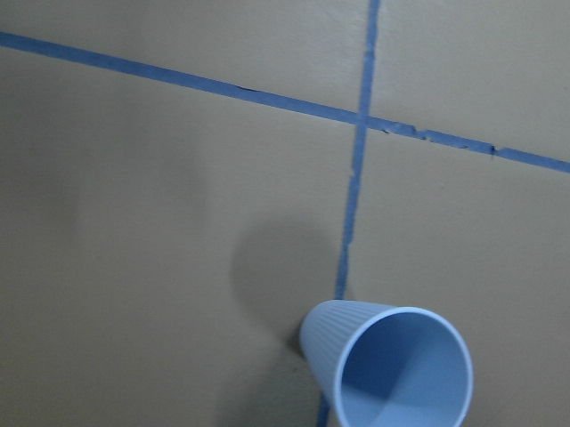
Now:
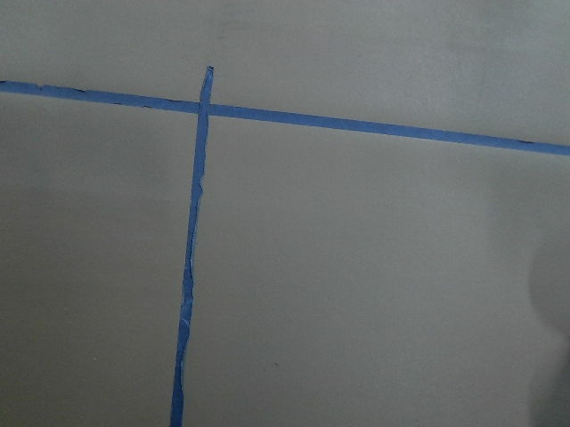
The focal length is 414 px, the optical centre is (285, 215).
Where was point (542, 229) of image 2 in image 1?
[255, 200]
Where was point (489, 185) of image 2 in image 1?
[187, 137]
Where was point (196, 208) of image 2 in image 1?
out of view
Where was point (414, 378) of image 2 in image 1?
[48, 376]
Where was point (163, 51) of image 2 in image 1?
out of view
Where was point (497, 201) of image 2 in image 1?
[196, 158]
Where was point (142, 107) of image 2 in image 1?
out of view
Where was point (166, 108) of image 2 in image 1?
out of view
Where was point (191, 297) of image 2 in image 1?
out of view
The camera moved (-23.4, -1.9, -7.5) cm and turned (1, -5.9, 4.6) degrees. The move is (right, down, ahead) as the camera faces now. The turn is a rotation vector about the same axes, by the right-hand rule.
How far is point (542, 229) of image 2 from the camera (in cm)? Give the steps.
Same point in image 1: (255, 200)
Lens distortion: small
With the camera's turn undone = (255, 200) rotated by (-1, 5.9, -4.6) degrees = (297, 208)
Shift in x = 297 - 542 = -245 px
Pixels from centre = 297 - 285 = 12 px
Depth = (focal length * move right - pixels from centre * move ahead) / shift = (414 * (-23.4) - 12 * (-7.5)) / (-245) = (-9687.6 - (-90)) / (-245) = -9597.6 / (-245) = 39.2 cm
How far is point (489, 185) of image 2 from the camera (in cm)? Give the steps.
Same point in image 1: (187, 137)
Lens distortion: small
With the camera's turn undone = (187, 137) rotated by (-1, 5.9, -4.6) degrees = (226, 152)
Shift in x = 226 - 489 = -263 px
Pixels from centre = 226 - 285 = -59 px
Depth = (focal length * move right - pixels from centre * move ahead) / shift = (414 * (-23.4) - (-59) * (-7.5)) / (-263) = (-9687.6 - 442.5) / (-263) = -10130.1 / (-263) = 38.5 cm
